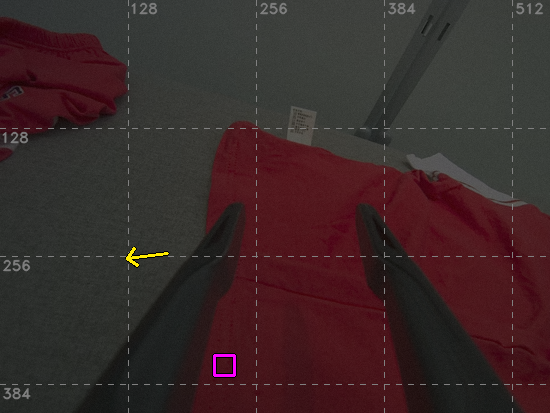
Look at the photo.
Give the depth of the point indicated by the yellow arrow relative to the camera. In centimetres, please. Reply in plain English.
15.1 centimetres, roughly.
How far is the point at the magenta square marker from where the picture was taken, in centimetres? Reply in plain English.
Roughly 12.7 centimetres.
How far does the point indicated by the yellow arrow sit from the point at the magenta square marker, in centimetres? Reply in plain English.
Roughly 7.3 centimetres.
